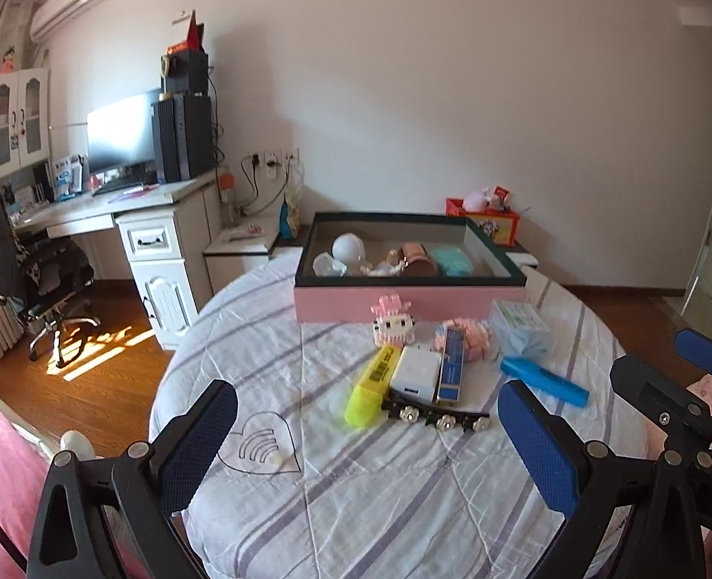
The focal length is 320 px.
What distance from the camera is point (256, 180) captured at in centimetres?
143.3

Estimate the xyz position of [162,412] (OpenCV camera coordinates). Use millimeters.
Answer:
(-185, 116, 242)

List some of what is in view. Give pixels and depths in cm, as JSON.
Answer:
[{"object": "striped white cloth", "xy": [373, 508], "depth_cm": 17.5}, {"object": "white charger", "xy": [415, 373], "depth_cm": 26.8}, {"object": "black flowered hair clip", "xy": [437, 418], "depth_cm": 23.6}, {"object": "blue marker", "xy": [544, 381], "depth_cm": 26.0}, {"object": "yellow highlighter", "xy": [370, 387], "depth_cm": 25.8}, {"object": "blue slim box", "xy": [452, 372], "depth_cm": 26.9}]

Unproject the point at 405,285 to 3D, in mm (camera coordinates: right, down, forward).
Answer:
(55, -4, 345)

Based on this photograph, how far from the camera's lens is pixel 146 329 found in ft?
4.67

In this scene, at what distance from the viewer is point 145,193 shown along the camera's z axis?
1005 millimetres

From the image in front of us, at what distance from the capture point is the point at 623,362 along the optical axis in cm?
9.3

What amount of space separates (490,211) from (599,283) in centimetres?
120.9

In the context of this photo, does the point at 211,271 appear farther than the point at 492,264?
Yes

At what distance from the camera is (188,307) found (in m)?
1.18

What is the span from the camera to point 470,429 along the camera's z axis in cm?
23.4

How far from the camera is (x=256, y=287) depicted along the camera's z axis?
0.42m

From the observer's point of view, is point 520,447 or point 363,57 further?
point 363,57

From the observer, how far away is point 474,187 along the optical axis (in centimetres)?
147.3

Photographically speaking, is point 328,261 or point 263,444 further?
point 328,261

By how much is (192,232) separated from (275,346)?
1.02 m

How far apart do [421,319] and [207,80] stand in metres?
1.46

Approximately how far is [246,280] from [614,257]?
7.599 feet
